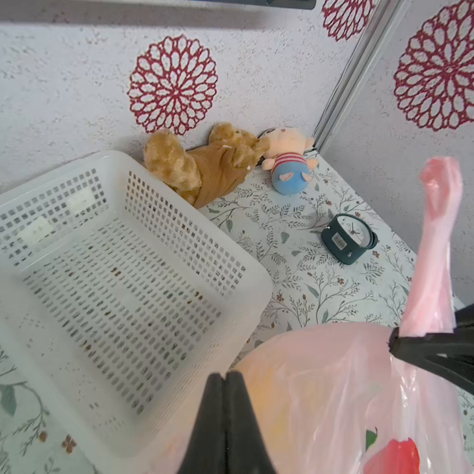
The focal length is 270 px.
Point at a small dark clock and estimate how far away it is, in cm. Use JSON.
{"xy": [349, 240], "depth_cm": 51.1}
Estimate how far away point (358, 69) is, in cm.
64.2
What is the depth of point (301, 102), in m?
0.652
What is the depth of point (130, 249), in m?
0.456
